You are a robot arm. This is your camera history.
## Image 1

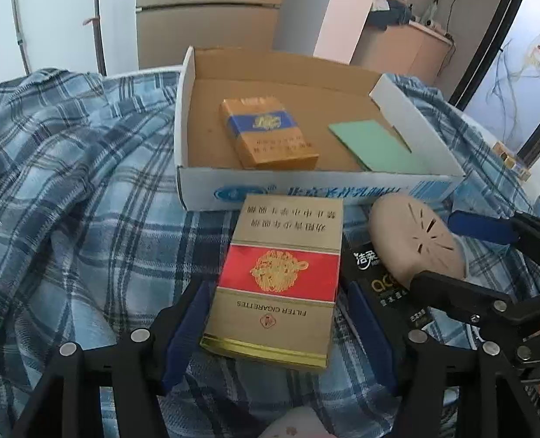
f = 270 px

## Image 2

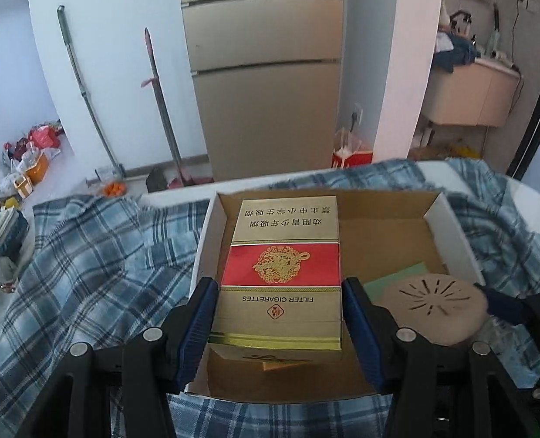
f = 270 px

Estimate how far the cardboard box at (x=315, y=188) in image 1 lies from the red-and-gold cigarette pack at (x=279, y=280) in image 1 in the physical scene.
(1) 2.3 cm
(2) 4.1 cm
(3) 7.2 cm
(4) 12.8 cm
(3)
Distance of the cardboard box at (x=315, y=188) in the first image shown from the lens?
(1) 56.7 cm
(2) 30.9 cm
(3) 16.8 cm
(3)
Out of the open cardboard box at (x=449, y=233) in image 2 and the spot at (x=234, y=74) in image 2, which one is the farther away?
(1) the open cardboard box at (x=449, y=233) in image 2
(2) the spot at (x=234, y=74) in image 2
(2)
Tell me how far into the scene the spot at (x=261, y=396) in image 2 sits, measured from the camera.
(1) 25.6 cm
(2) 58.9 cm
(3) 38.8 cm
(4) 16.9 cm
(4)
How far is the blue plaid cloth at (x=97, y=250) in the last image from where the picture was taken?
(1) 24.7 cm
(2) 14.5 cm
(1)
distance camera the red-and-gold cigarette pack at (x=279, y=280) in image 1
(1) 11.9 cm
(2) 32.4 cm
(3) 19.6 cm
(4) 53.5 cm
(1)
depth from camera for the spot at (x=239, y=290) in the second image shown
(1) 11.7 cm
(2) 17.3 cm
(1)
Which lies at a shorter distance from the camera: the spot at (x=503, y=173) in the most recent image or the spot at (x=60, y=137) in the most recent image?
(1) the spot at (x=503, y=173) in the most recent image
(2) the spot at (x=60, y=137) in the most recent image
(1)
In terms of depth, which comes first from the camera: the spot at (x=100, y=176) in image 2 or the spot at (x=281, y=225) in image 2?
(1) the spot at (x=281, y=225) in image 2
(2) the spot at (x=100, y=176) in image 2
(1)
